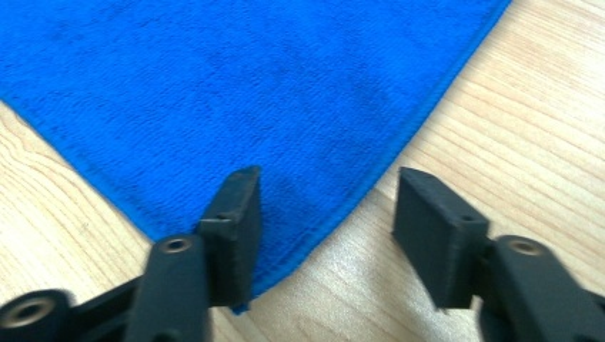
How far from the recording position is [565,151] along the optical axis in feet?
0.408

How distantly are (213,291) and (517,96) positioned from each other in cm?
14.7

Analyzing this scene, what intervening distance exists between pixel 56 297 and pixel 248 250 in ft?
0.124

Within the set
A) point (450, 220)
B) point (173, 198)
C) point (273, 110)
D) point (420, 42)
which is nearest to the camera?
point (450, 220)

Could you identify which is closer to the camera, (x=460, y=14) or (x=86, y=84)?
(x=86, y=84)

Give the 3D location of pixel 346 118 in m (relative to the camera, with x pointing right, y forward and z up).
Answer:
(0.016, 0.115, 0.019)

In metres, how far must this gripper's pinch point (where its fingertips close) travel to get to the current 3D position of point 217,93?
0.058

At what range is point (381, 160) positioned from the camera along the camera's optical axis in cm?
10.3

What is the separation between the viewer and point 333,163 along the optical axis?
10.4 centimetres

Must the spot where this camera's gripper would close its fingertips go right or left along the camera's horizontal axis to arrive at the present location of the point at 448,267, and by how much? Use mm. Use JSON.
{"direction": "right", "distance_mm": 23}

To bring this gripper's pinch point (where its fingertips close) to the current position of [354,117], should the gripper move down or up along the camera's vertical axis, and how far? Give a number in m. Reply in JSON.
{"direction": "up", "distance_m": 0.026}

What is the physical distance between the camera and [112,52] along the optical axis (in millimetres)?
138

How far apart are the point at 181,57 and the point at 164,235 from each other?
0.081m

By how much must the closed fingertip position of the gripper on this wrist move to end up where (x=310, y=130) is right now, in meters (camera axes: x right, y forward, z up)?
(-0.006, 0.000, 0.021)

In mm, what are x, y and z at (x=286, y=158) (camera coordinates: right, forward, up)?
(-5, 106, 4)

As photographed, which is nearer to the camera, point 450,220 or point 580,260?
point 450,220

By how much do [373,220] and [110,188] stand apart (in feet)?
0.322

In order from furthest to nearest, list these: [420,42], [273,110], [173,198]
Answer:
[420,42], [273,110], [173,198]

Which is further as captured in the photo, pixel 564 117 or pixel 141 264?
pixel 564 117

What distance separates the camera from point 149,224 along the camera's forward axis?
10.4 centimetres

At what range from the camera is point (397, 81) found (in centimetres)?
12.4

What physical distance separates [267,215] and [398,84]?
73 millimetres

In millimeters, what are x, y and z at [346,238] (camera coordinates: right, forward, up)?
(15, 109, -24)

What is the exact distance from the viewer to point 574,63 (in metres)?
0.146

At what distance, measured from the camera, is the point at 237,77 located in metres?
0.128

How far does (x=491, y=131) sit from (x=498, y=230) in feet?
0.141

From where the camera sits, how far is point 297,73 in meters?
0.129
